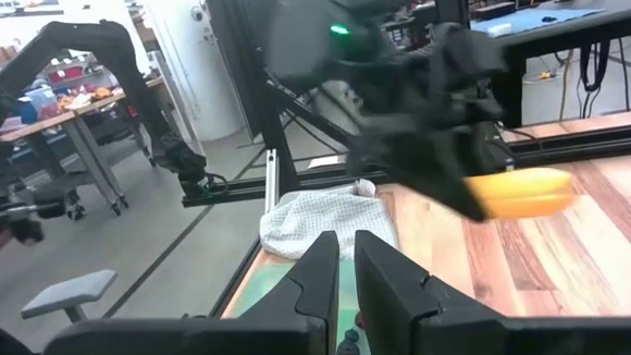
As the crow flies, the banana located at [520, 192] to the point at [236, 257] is 2039 millimeters.
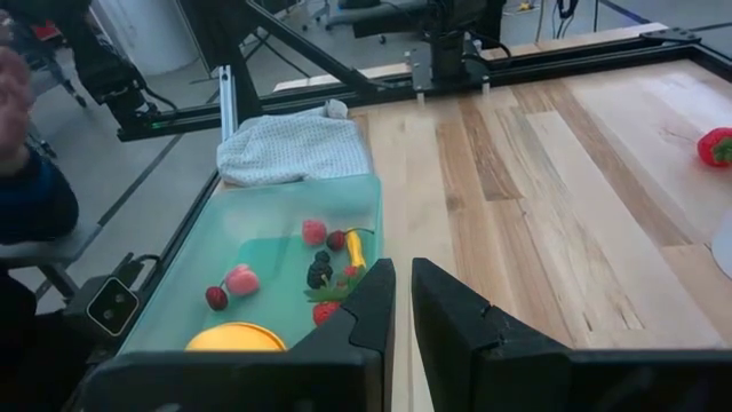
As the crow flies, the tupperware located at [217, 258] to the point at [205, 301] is 49 millimeters.
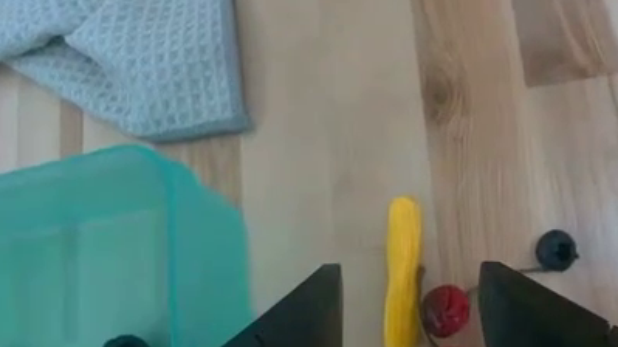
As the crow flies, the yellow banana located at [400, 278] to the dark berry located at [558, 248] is 60 millimeters.
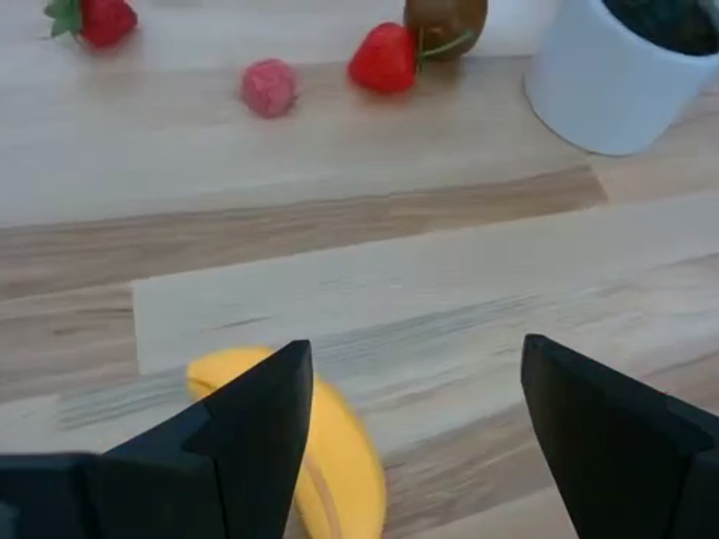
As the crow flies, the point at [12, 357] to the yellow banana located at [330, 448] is 130 millimeters.
